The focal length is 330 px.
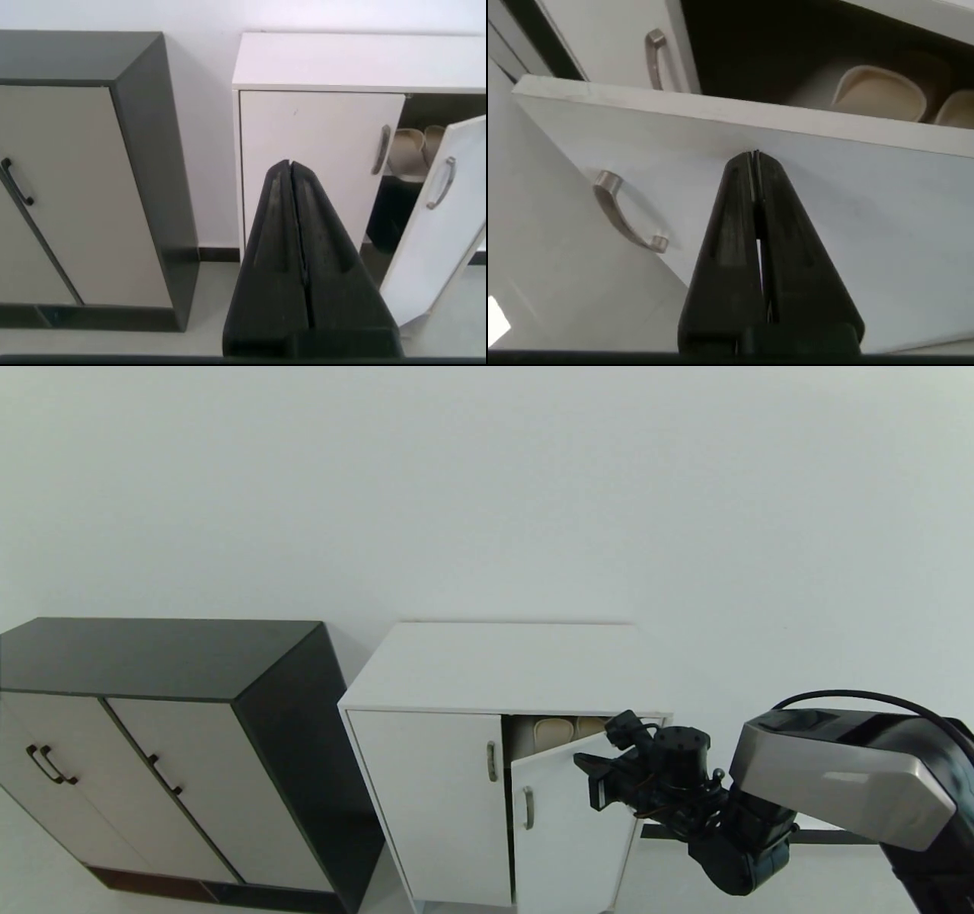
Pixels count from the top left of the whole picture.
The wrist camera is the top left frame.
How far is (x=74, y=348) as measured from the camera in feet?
2.98

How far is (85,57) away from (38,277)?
1.764 feet

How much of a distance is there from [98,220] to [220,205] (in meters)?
0.38

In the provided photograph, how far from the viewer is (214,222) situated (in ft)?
3.37

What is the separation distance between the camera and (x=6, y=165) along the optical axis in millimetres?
601

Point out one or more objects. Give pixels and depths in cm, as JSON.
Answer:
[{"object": "cabinet", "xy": [385, 74], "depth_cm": 50.5}]

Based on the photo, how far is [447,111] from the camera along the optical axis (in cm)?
71.0

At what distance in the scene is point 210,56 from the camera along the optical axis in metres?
0.72

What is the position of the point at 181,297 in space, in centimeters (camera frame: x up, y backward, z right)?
(-31.5, -90.0, -16.4)

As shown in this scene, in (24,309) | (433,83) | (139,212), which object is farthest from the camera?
(24,309)

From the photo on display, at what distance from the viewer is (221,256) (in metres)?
1.12

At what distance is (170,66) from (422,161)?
1.875 ft

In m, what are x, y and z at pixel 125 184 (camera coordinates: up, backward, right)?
(-0.005, -0.613, -0.211)

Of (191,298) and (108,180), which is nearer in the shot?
(108,180)

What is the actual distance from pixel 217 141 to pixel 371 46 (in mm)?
416

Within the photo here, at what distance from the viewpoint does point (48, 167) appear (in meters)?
0.60

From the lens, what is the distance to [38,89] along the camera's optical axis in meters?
0.52

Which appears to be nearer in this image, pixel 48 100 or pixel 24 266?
pixel 48 100
